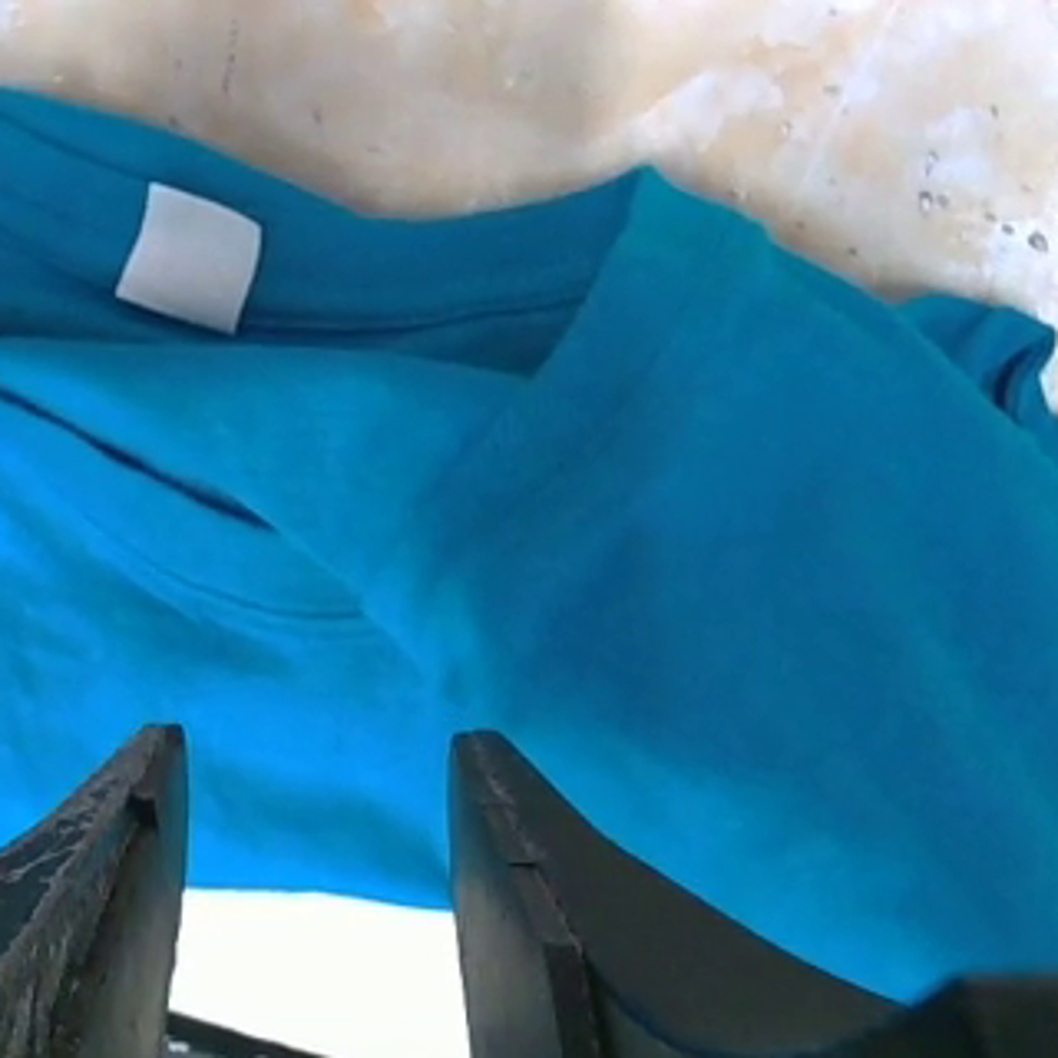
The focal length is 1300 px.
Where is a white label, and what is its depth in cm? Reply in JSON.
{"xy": [190, 272], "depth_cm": 25.8}
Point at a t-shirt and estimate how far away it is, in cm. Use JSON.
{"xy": [328, 487], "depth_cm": 22.4}
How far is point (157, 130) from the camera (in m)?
0.263
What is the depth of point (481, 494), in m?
0.210
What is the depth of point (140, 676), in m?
0.274
